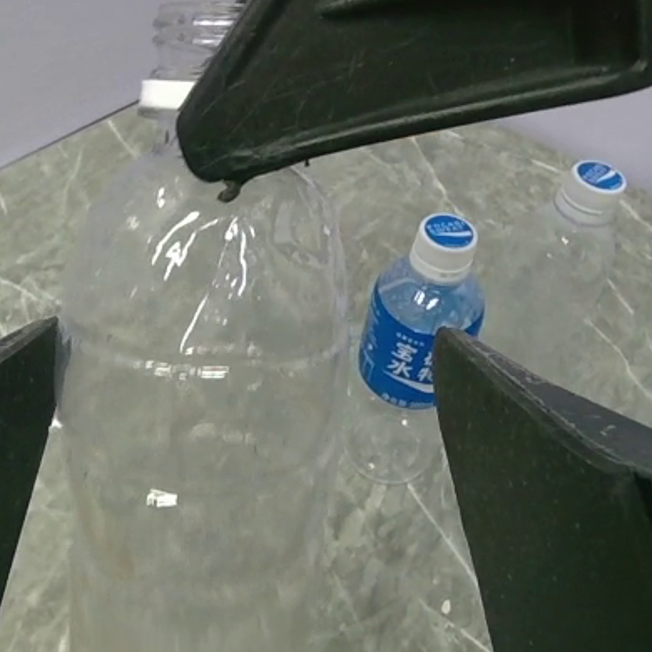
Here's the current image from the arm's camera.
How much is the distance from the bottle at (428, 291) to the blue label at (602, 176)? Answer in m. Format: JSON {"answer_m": 0.121}
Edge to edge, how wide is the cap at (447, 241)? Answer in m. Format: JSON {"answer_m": 0.029}
